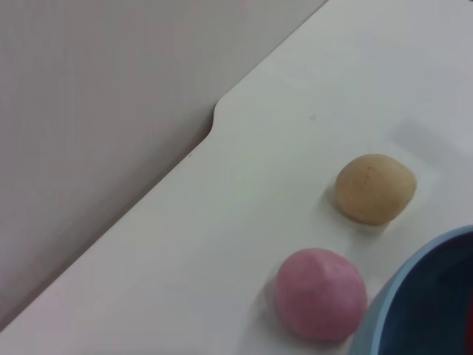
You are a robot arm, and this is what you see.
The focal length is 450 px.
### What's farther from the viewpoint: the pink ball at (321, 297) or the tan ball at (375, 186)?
tan ball

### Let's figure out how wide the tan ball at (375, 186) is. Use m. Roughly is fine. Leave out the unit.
0.06

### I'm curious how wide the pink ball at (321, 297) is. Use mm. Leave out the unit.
63

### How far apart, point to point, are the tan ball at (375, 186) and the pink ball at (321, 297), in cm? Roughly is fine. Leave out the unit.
11

